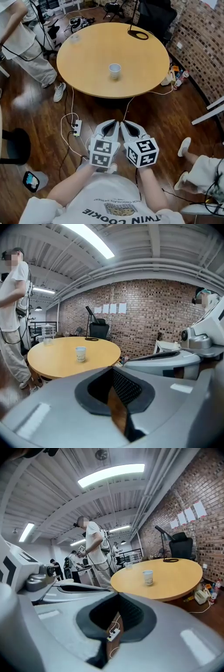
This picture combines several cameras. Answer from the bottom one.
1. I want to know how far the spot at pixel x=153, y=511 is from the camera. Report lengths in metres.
2.059
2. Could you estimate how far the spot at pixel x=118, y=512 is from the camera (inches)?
113.4
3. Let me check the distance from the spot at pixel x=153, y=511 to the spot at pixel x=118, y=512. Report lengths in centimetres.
165.8
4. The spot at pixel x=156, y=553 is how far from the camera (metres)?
2.883
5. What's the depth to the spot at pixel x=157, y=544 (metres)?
2.660
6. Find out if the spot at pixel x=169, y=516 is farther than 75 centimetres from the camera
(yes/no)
Yes
